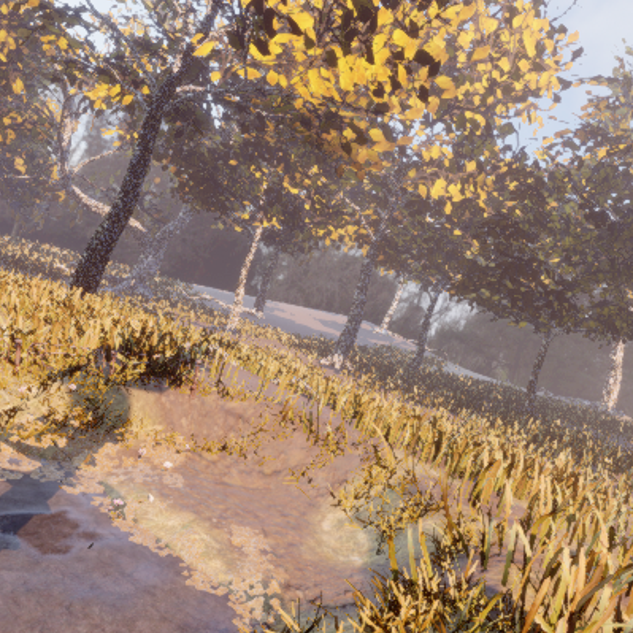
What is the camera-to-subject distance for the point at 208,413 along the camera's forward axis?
513 inches

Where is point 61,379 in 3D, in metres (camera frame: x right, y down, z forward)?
(-5.73, 1.45, 11.45)

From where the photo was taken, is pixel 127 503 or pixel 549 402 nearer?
pixel 127 503

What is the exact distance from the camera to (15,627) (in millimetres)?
5430

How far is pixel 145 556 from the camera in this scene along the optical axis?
25.2 ft

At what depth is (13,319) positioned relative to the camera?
13.7 meters

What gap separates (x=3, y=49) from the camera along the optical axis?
131 ft

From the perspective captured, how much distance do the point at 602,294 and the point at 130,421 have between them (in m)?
27.1

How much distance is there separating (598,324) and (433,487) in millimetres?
23998

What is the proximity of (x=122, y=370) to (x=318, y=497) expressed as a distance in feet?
18.7

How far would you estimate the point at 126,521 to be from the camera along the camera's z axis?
28.1 feet

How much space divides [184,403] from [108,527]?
4.85 m

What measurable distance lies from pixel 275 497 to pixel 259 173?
38.1m

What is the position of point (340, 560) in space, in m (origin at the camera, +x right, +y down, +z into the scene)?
(0.44, 4.44, 9.03)

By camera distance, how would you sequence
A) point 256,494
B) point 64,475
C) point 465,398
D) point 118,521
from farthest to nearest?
point 465,398 > point 256,494 > point 64,475 > point 118,521

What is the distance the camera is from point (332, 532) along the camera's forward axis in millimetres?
10216

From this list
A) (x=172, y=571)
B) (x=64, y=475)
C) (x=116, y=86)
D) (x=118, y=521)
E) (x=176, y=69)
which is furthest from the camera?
(x=116, y=86)

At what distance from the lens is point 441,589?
6546 millimetres

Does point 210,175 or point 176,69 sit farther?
point 210,175

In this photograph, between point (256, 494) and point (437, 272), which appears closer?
point (256, 494)

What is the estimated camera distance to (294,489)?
1162 cm

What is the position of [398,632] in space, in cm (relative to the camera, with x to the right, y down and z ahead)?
(81, 310, 486)

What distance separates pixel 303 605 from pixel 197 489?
3633mm
